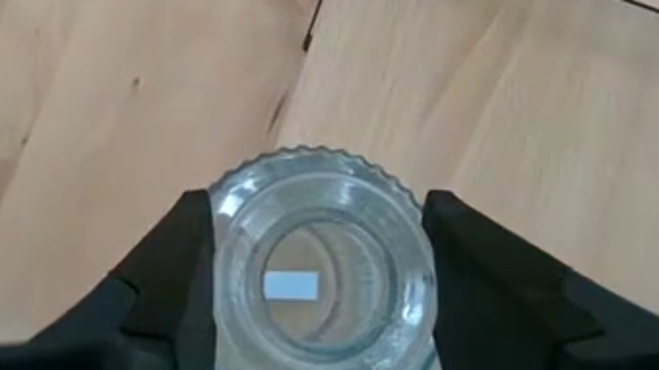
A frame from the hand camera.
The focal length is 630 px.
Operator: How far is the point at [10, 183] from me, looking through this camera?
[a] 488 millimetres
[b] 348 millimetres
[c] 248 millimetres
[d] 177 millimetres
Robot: [b] 348 millimetres
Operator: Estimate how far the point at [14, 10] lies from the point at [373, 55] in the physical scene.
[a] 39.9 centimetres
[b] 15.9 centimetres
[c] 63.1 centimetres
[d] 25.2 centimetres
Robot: [d] 25.2 centimetres
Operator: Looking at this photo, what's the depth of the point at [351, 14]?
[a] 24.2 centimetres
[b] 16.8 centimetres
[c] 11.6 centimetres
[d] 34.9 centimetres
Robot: [a] 24.2 centimetres
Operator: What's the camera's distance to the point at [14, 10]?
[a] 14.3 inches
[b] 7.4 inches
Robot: [a] 14.3 inches
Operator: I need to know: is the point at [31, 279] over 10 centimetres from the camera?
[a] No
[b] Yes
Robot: [b] Yes
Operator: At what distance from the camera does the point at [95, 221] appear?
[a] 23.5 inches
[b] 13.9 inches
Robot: [b] 13.9 inches
